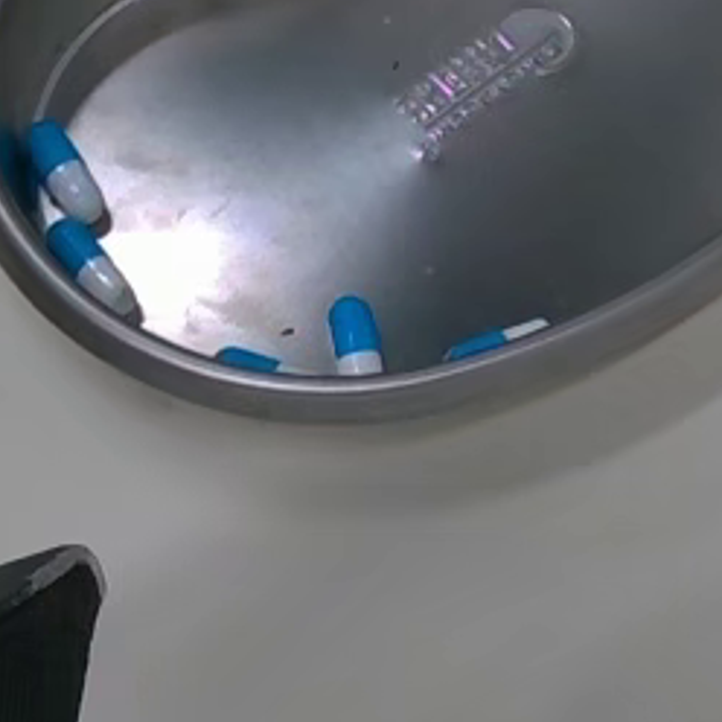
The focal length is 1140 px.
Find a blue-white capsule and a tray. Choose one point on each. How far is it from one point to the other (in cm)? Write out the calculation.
Blue-white capsule: at (65, 176), depth ≈ 18.7 cm
Tray: at (240, 10), depth ≈ 20.4 cm
Offset in the image plane ≈ 4.4 cm
Depth offset = 20.4 - 18.7 = 1.7 cm
Distance = √(offset in the image plane² + depth offset²) = √(4.4² + 1.7²) = 4.7 cm
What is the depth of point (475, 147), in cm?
20.2
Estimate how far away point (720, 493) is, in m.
0.183
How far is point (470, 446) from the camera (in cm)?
18.5
